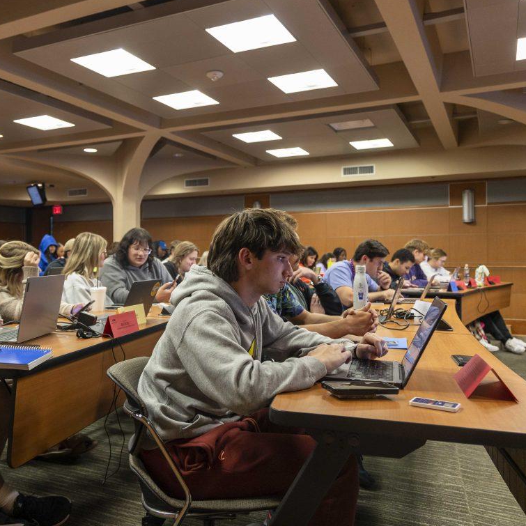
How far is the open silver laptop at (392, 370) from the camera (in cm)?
148.7
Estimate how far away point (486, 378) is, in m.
1.310
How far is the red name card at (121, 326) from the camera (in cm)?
232.6
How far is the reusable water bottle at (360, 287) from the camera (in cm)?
312.3
